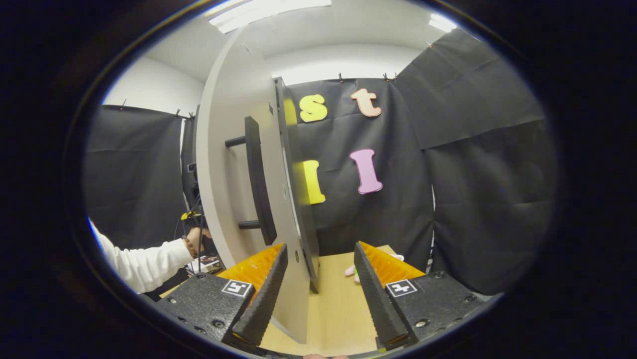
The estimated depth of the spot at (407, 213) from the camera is 96.7 cm.
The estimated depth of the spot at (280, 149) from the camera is 46.2 cm.
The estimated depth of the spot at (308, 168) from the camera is 104.1 cm.
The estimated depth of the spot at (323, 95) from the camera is 105.5 cm.
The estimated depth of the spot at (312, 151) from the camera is 104.6 cm.
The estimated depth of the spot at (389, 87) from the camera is 95.5 cm.
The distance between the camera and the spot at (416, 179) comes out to 94.1 cm.
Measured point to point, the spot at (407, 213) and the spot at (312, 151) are 81.1 cm apart.
